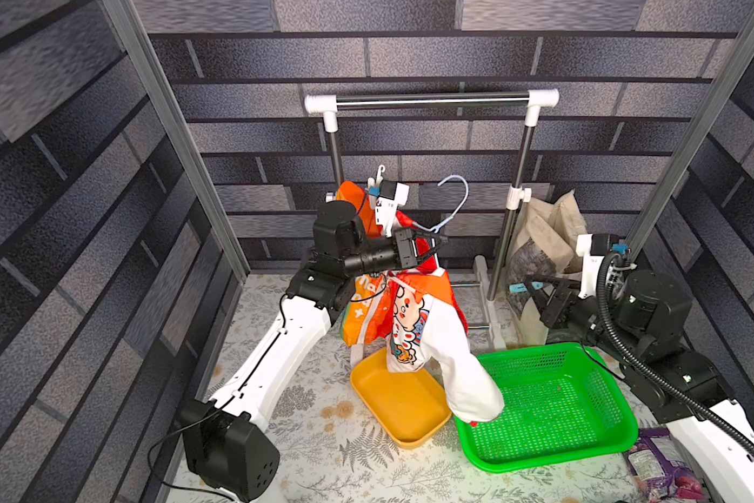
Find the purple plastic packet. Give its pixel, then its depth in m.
(649, 463), 0.818 m
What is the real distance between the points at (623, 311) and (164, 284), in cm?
90.7
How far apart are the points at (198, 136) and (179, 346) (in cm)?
50.3
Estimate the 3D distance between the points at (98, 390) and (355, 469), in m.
0.506
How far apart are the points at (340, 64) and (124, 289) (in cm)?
62.8
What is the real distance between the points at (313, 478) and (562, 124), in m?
0.988
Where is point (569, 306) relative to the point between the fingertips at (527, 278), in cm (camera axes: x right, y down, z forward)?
3.5, 4.7, -8.6
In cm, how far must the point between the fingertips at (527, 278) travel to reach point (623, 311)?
18.6
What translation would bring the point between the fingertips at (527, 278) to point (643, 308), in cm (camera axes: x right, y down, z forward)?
7.8, 4.9, -18.8
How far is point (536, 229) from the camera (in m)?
0.976
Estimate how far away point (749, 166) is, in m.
0.785
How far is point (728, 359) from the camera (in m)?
0.834
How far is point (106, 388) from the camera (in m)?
0.713
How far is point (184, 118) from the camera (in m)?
0.897
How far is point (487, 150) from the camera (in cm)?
97.5
